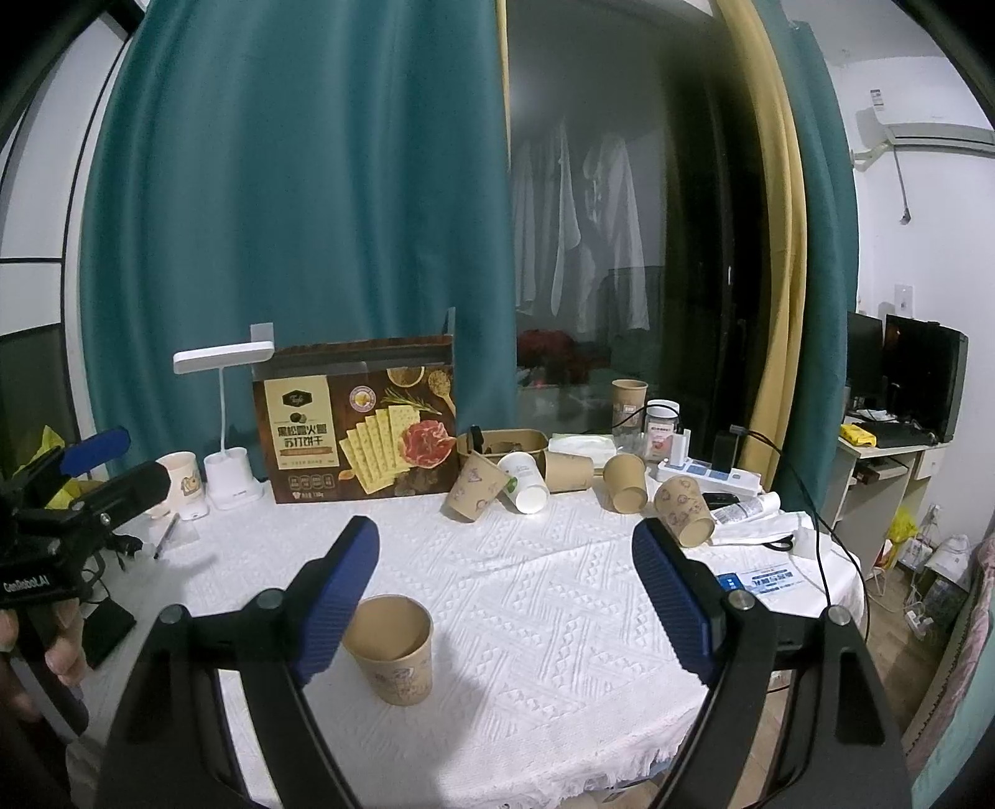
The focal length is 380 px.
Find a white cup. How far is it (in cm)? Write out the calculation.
Pixel: (527, 490)
Endpoints: (509, 453), (537, 511)
Size in pixels = sqrt((537 - 509)^2 + (511 - 453)^2) = 64 px
Real size ≈ 10.3 cm
Depth = focal length * real size / size in pixels = 380 * 10.3 / 64 = 61.2 cm
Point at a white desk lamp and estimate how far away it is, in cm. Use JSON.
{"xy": [233, 484], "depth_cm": 56.2}
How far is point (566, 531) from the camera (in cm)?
52.3
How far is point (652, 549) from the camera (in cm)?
9.9
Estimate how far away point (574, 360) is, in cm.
128.6
